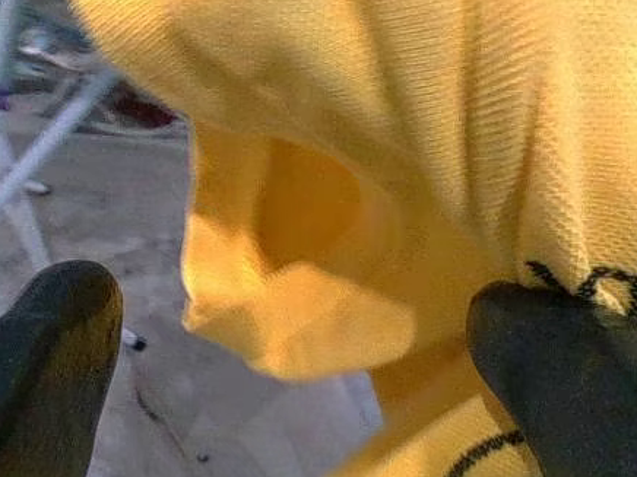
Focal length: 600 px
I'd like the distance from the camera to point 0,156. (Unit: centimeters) The distance between the camera and point 0,156 comes out to 75.1cm.
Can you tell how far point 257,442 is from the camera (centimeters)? The z-distance from the camera to point 257,442 is 96.7cm.
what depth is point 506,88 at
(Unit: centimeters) Along the camera's viewing axis, point 506,88 is 7.6cm out.
